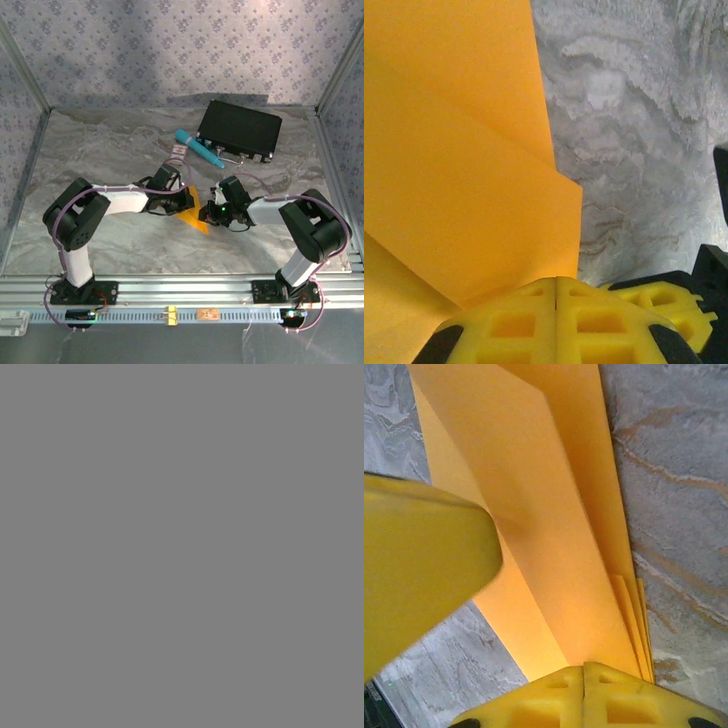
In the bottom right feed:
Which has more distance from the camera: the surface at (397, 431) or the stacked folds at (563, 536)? The surface at (397, 431) is further away.
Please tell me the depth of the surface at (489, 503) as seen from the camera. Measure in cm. The surface at (489, 503) sits about 11.0 centimetres away.
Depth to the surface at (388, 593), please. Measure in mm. 64 millimetres.
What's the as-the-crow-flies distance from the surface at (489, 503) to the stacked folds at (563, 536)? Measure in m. Somewhere around 0.036 metres.
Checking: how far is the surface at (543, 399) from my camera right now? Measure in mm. The depth is 79 millimetres.
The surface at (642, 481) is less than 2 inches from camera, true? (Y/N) N
